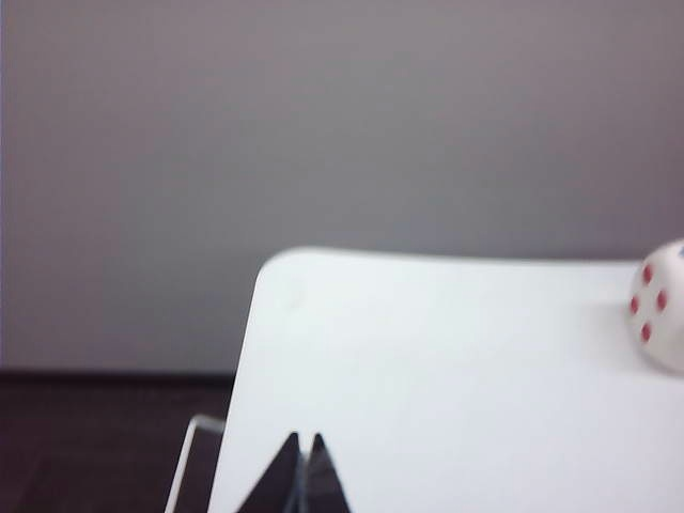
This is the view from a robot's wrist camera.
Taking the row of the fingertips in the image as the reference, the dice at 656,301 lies above it.
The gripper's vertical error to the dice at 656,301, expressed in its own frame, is 13 cm down.
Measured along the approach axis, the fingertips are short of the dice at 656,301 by 25 cm.
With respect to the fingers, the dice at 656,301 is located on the right.
